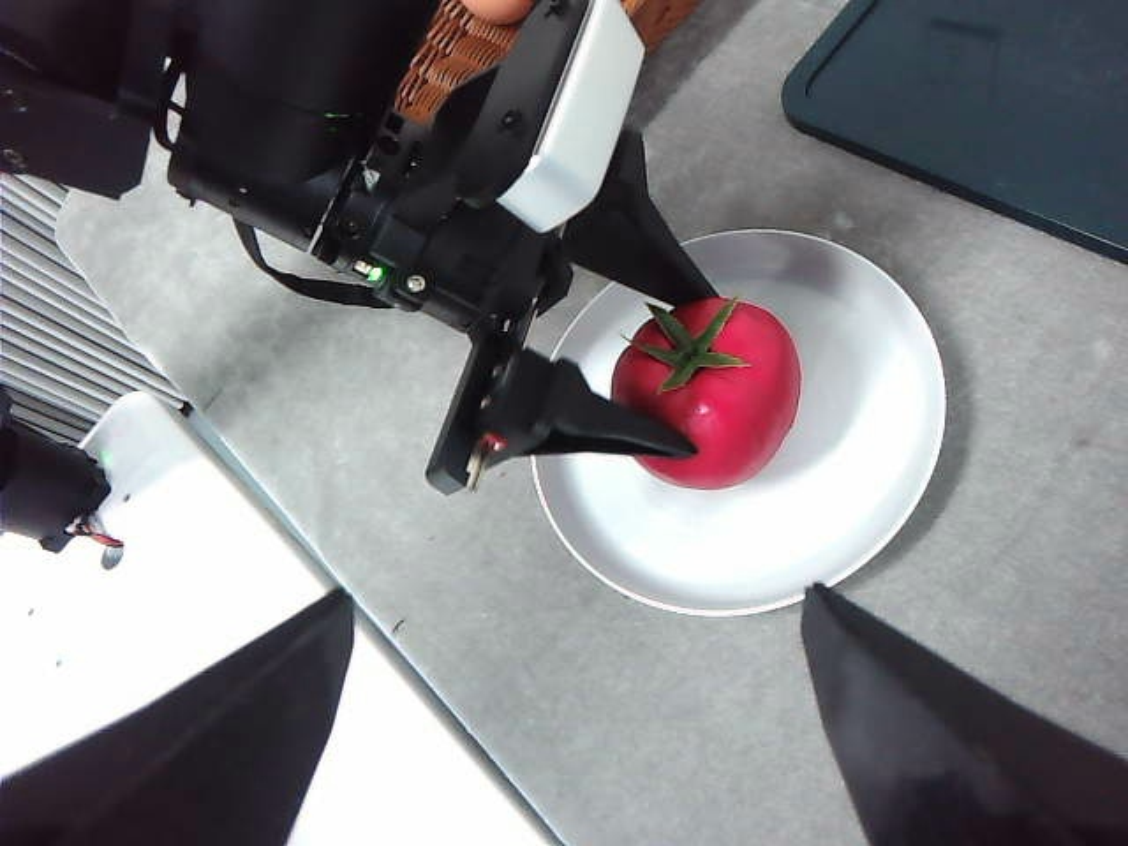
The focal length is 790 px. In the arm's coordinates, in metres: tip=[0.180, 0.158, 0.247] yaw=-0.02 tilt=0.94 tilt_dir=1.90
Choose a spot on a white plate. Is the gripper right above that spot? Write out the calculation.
White plate: pixel (737, 550)
Where the gripper would land: (824, 753)
Error right in the image ≈ -0.024 m
Error up in the image ≈ 0.081 m
Image right, in the arm's axes = (cos(yaw), sin(yaw)) = (cos(-0.02), sin(-0.02)) = (1.000, -0.020)
Image up, in the arm's axes = (-sin(yaw), cos(yaw)) = (0.020, 1.000)
Move = error right × image right + error up × image up = -0.024 × (1.000, -0.020) + 0.081 × (0.020, 1.000) = (-0.022, 0.081) m
Goal = tip + move = (0.180, 0.158) + (-0.022, 0.081) = (0.158, 0.239) m
Length of the move = √((-0.022)² + 0.081²) = 0.084 m
Lined up (within 0.02 m)? 0.084 ≥ 0.02, so no
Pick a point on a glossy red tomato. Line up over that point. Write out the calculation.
Glossy red tomato: pixel (711, 369)
Where the gripper would land: (824, 753)
Error right in the image ≈ -0.009 m
Error up in the image ≈ 0.124 m
Image right, in the arm's axes = (cos(yaw), sin(yaw)) = (cos(-0.02), sin(-0.02)) = (1.000, -0.020)
Image up, in the arm's axes = (-sin(yaw), cos(yaw)) = (0.020, 1.000)
Move = error right × image right + error up × image up = -0.009 × (1.000, -0.020) + 0.124 × (0.020, 1.000) = (-0.007, 0.124) m
Goal = tip + move = (0.180, 0.158) + (-0.007, 0.124) = (0.173, 0.282) m
Length of the move = √((-0.007)² + 0.124²) = 0.124 m
Lined up to begin with (within 0.02 m)? 0.124 ≥ 0.02, so no
